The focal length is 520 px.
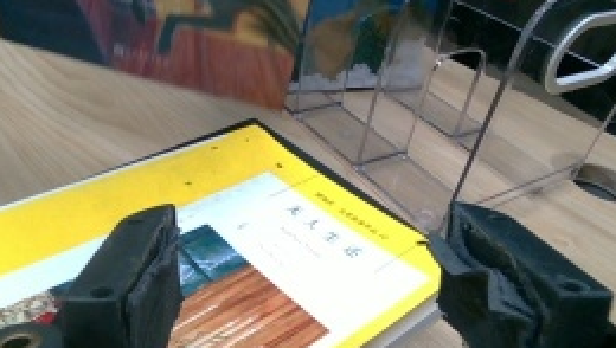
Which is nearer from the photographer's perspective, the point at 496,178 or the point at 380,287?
the point at 380,287

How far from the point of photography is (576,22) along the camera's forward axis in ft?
0.857

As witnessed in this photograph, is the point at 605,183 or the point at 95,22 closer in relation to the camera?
the point at 95,22

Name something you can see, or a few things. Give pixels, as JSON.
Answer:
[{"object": "clear plastic book rack", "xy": [505, 74]}]

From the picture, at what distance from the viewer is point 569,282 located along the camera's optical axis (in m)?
0.073

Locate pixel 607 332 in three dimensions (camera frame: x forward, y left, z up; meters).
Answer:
(0.071, -0.040, -0.022)

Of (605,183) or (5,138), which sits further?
(605,183)

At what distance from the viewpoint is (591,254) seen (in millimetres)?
332

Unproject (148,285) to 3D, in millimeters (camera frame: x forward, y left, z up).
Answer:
(75, 24, -17)

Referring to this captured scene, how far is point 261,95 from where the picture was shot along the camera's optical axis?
293 mm

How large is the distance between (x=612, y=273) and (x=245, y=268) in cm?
24.0

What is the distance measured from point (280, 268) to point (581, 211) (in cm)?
26.0

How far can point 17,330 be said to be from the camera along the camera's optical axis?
0.062 m

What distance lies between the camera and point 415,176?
37.1cm

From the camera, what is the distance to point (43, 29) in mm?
289

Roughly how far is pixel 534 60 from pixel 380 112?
10.5 centimetres

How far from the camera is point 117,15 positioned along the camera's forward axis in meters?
0.281
